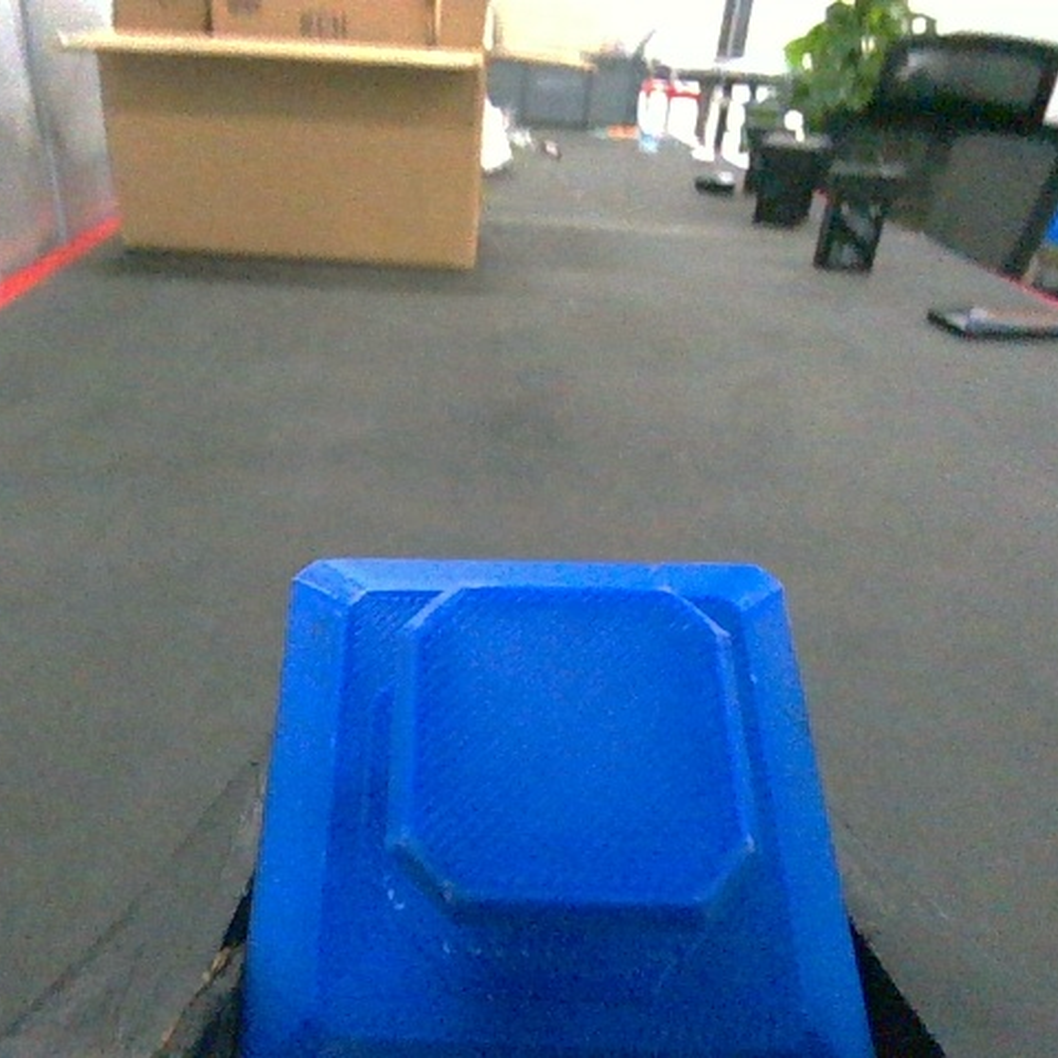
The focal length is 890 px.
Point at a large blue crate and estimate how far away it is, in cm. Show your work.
Position in the image: (547, 832)
Edge pixels: (267, 808), (823, 808)
Size in the image = 823 − 267 = 556 px
Real size ≈ 4.3 cm
Depth = focal length × real size / size in the image = 890 × 4.3 / 556 = 6.9 cm
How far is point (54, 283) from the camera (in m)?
1.016
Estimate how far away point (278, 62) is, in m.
1.028
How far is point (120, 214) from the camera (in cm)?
113.4
